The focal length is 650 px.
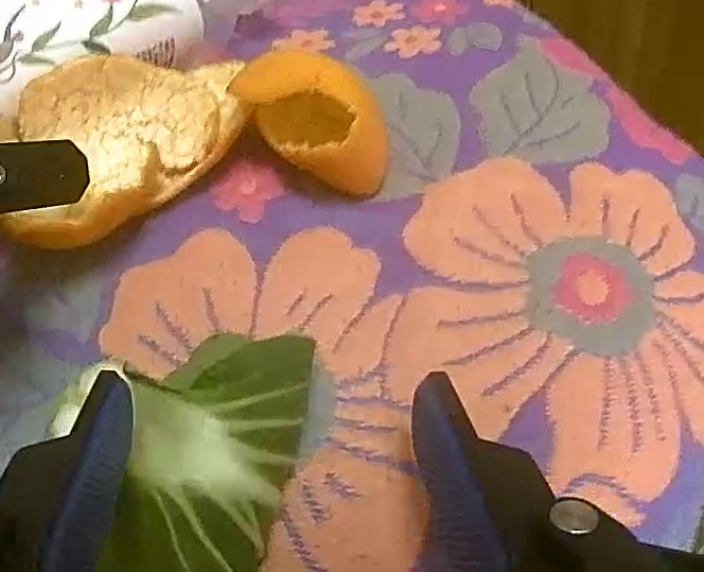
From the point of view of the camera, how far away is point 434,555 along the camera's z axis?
0.413 feet

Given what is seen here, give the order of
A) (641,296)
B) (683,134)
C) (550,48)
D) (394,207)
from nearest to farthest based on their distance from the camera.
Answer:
(641,296) < (394,207) < (550,48) < (683,134)

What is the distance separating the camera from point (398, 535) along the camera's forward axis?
0.424 feet

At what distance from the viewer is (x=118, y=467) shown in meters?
0.110

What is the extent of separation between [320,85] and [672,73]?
1.144 ft

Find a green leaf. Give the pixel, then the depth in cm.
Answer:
(212, 499), 13.4 cm

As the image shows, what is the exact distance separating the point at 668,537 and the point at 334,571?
0.251 feet

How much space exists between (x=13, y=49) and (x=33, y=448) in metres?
0.156

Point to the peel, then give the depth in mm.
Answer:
(133, 149), 193 mm

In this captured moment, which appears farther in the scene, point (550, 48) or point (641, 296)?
point (550, 48)

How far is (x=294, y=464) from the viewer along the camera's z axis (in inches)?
5.62

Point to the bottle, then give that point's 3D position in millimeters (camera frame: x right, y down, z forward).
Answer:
[58,21], at (-100, -91, 196)

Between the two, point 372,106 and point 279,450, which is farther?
point 372,106

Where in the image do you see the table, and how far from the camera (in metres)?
(546, 287), 0.171 metres

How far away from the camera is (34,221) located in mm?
176

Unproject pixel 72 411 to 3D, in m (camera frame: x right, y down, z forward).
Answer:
(-0.070, 0.033, 0.153)

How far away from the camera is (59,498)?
0.081 meters

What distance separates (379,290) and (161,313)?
2.38 inches

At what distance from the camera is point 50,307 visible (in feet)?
0.592

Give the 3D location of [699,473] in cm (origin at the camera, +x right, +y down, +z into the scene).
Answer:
(8.8, 4.8, 14.3)

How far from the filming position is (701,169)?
0.215 m
